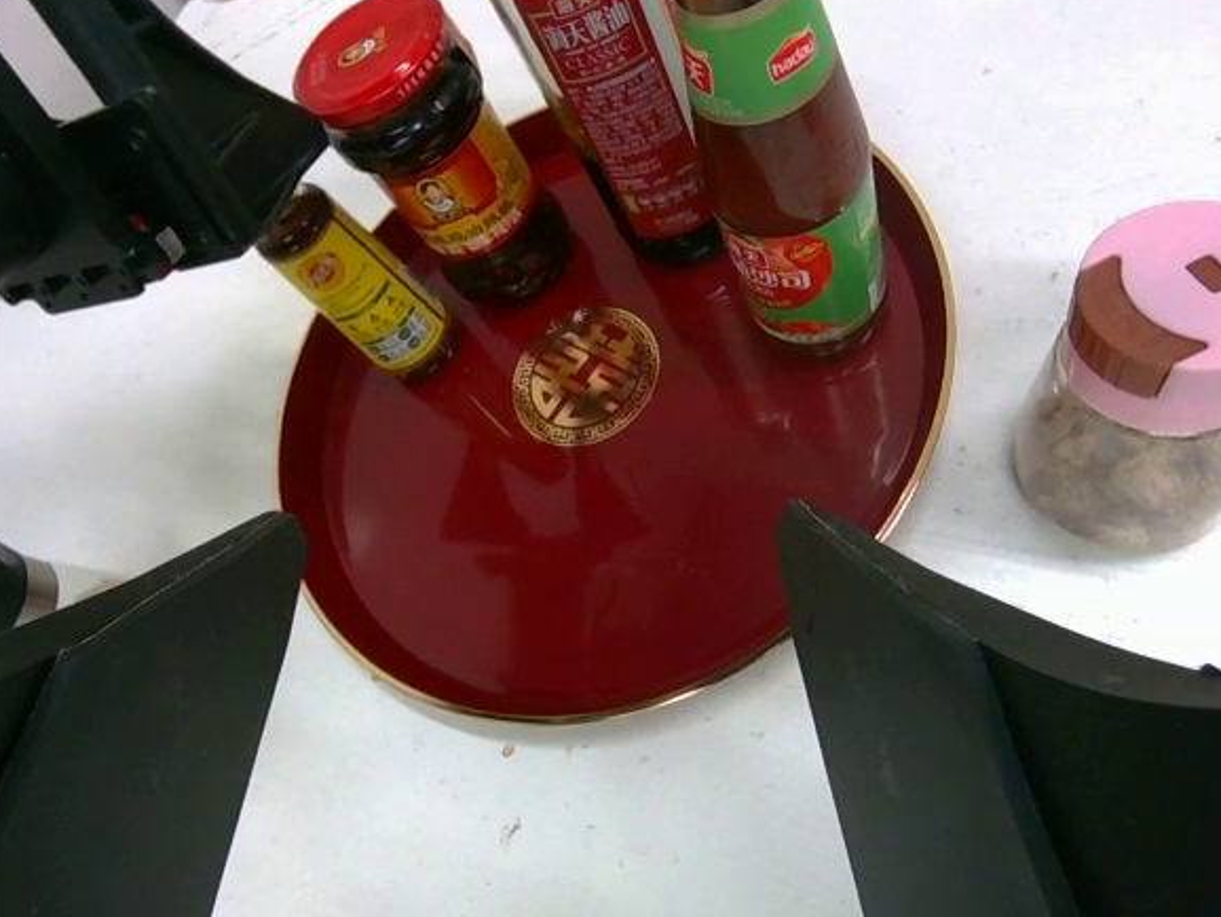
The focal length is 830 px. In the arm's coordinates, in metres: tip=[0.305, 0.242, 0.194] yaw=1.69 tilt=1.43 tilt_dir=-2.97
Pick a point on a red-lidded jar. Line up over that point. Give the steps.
Red-lidded jar: pixel (389, 77)
Spot straight below the gripper: (754, 711)
Offset right in the picture ≈ -0.070 m
Offset up in the picture ≈ 0.197 m
Picture right, in the arm's axes = (cos(yaw), sin(yaw)) = (cos(1.69), sin(1.69)) = (-0.119, 0.993)
Picture up, in the arm's axes = (-sin(yaw), cos(yaw)) = (-0.993, -0.119)
Move = offset right × picture right + offset up × picture up = -0.070 × (-0.119, 0.993) + 0.197 × (-0.993, -0.119) = (-0.187, -0.093) m
New position = tip + move = (0.305, 0.242) + (-0.187, -0.093) = (0.118, 0.149) m
Length of the move = √((-0.187)² + (-0.093)²) = 0.209 m
Lined up before the move (within 0.02 m)? 0.209 ≥ 0.02, so no
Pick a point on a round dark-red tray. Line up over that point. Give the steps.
Round dark-red tray: pixel (508, 573)
Spot straight below the gripper: (754, 711)
Offset right in the picture ≈ -0.091 m
Offset up in the picture ≈ 0.062 m
Picture right, in the arm's axes = (cos(yaw), sin(yaw)) = (cos(1.69), sin(1.69)) = (-0.119, 0.993)
Picture up, in the arm's axes = (-sin(yaw), cos(yaw)) = (-0.993, -0.119)
Move = offset right × picture right + offset up × picture up = -0.091 × (-0.119, 0.993) + 0.062 × (-0.993, -0.119) = (-0.051, -0.098) m
New position = tip + move = (0.305, 0.242) + (-0.051, -0.098) = (0.254, 0.144) m
Length of the move = √((-0.051)² + (-0.098)²) = 0.110 m
Lined up before the move (within 0.02 m)? 0.110 ≥ 0.02, so no
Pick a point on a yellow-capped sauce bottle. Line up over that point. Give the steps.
Yellow-capped sauce bottle: pixel (362, 288)
Spot straight below the gripper: (754, 711)
Offset right in the picture ≈ -0.127 m
Offset up in the picture ≈ 0.171 m
Picture right, in the arm's axes = (cos(yaw), sin(yaw)) = (cos(1.69), sin(1.69)) = (-0.119, 0.993)
Picture up, in the arm's axes = (-sin(yaw), cos(yaw)) = (-0.993, -0.119)
Move = offset right × picture right + offset up × picture up = -0.127 × (-0.119, 0.993) + 0.171 × (-0.993, -0.119) = (-0.155, -0.146) m
New position = tip + move = (0.305, 0.242) + (-0.155, -0.146) = (0.150, 0.096) m
Length of the move = √((-0.155)² + (-0.146)²) = 0.213 m
Lined up before the move (within 0.02 m)? 0.213 ≥ 0.02, so no
